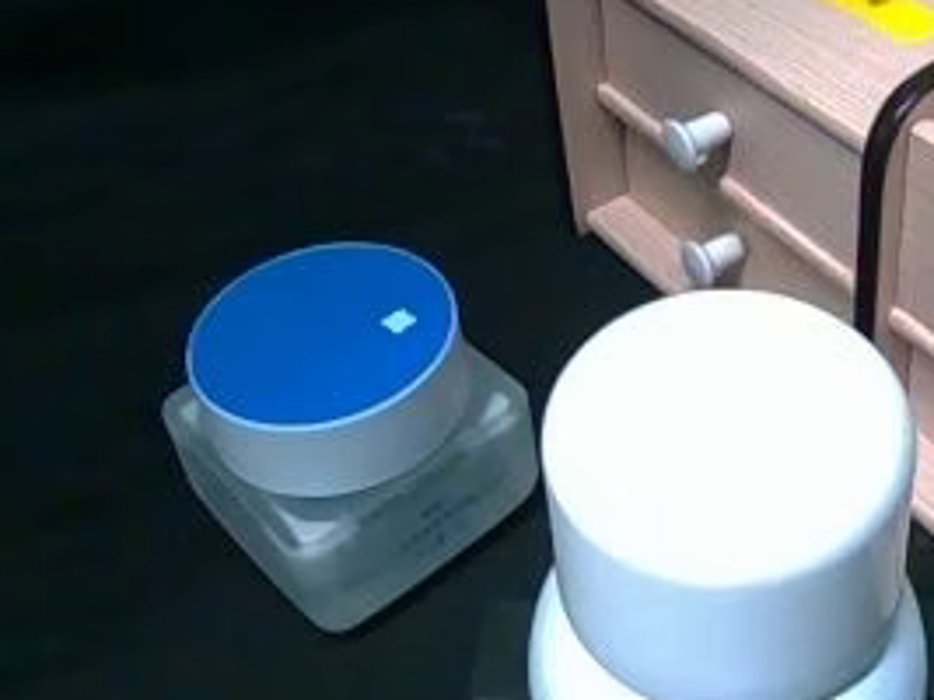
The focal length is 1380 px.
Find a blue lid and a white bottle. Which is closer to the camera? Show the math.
Blue lid: at (323, 334), depth: about 27.4 cm
White bottle: at (725, 642), depth: about 11.8 cm
Depths: 11.8 < 27.4
Closer to the camera: white bottle
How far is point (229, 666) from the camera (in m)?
0.28
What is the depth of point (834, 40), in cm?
29.7
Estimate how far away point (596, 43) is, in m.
0.34
